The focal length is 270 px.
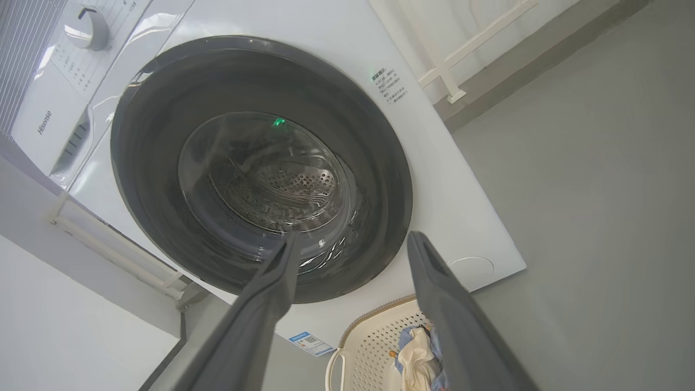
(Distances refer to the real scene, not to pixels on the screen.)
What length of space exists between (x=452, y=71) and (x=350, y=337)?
3.413 ft

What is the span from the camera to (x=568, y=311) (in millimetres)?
435

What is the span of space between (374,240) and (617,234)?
0.45m

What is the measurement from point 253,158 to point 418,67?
826 millimetres

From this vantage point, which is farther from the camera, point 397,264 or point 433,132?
point 397,264

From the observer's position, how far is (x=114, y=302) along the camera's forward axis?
3.958 feet

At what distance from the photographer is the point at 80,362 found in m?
1.16

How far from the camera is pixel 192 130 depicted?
15.17 inches

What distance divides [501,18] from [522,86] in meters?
0.25

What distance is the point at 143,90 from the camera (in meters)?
0.33

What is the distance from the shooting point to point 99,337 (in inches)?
46.49

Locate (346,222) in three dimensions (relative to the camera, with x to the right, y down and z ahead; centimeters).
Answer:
(-0.1, 4.7, 47.0)

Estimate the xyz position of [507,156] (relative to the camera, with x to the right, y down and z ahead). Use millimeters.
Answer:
(478, -117, 788)

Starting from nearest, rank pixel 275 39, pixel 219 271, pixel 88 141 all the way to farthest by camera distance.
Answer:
pixel 275 39 → pixel 88 141 → pixel 219 271

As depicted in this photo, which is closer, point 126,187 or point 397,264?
point 126,187

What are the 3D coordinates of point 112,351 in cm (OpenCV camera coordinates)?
(-112.0, 74.1, 121.2)

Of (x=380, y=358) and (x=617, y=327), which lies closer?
(x=617, y=327)

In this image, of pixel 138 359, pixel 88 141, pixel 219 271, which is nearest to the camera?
pixel 88 141

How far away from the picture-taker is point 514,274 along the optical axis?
54.1 centimetres

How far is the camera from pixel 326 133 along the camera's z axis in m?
0.36

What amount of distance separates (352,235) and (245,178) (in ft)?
0.71

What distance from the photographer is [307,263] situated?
50.3 centimetres

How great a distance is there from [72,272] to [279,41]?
1.55 metres
